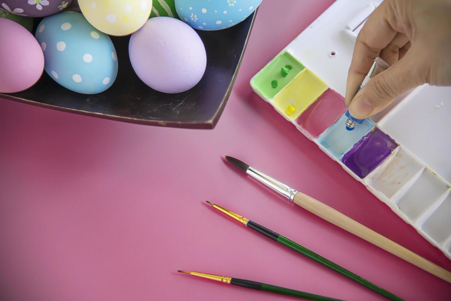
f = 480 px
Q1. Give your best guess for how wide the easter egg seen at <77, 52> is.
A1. 4.0 centimeters

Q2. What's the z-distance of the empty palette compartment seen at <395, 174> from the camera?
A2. 32.9 centimeters

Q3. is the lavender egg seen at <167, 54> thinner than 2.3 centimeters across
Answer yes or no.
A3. No

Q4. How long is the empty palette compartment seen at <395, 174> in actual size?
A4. 3.7 centimeters

